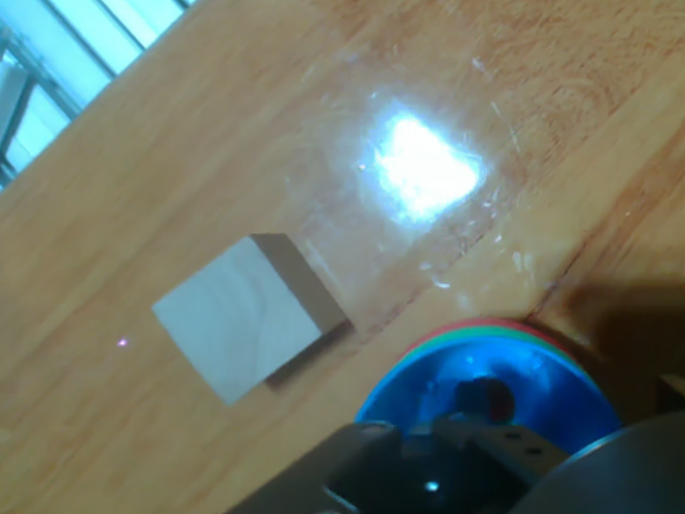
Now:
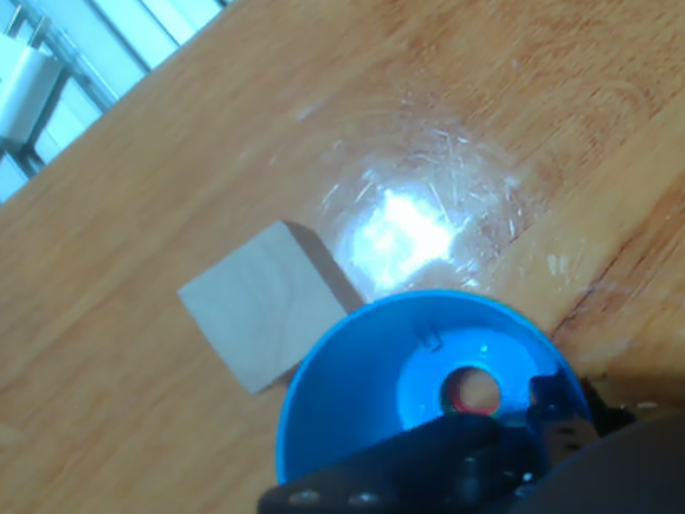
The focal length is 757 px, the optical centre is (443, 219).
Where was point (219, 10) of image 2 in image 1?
[181, 13]
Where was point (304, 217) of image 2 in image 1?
[276, 221]
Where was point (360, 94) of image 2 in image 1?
[325, 97]
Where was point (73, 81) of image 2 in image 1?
[39, 88]
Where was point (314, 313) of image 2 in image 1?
[286, 325]
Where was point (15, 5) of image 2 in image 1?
out of view
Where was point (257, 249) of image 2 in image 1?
[226, 263]
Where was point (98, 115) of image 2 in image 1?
[66, 122]
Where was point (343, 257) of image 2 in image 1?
[315, 259]
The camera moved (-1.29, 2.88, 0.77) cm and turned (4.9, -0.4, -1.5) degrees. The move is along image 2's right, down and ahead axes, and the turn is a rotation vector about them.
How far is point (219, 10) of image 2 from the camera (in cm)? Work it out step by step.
In image 1: (181, 13)
Lens distortion: small
Without the rotation = (181, 13) rotated by (-4.9, 0.4, 1.5) degrees = (196, 75)
Shift in y = 75 - 10 = 65 px
Pixels from centre = 75 - 219 = -144 px
Depth = (focal length * move down - pixels from centre * move ahead) / shift = (757 * 2.88 - (-144) * 0.77) / 65 = (2180.16 - (-110.88)) / 65 = 2291.04 / 65 = 35.2 cm
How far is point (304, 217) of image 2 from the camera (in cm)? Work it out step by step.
In image 1: (276, 221)
Lens distortion: small
Without the rotation = (276, 221) rotated by (-4.9, 0.4, 1.5) degrees = (280, 282)
Shift in y = 282 - 217 = 65 px
Pixels from centre = 282 - 219 = 63 px
Depth = (focal length * move down - pixels from centre * move ahead) / shift = (757 * 2.88 - 63 * 0.77) / 65 = (2180.16 - 48.51) / 65 = 2131.65 / 65 = 32.8 cm
